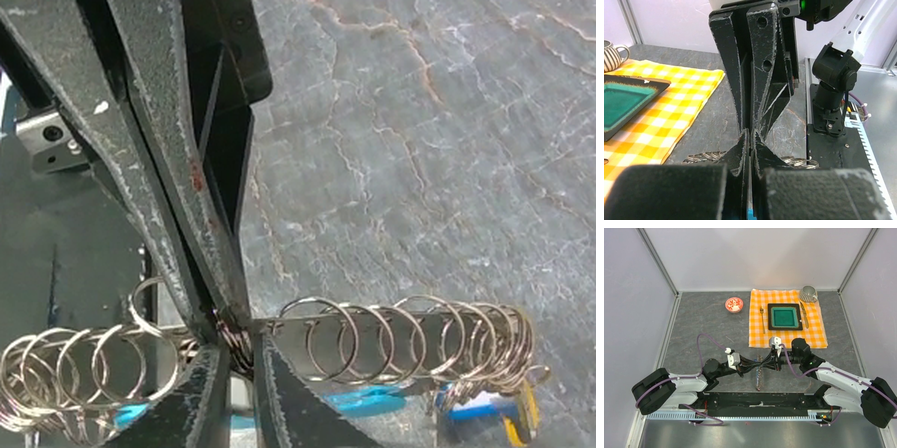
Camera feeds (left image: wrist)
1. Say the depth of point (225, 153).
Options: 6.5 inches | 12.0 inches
6.5 inches
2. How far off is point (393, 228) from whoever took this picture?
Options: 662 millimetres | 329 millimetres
329 millimetres
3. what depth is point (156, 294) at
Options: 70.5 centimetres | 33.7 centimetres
33.7 centimetres
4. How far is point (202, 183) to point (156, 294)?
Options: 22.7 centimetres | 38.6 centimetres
22.7 centimetres
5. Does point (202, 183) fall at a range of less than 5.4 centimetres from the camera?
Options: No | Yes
No
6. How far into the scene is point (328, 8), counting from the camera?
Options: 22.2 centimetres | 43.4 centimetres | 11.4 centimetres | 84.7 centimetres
43.4 centimetres
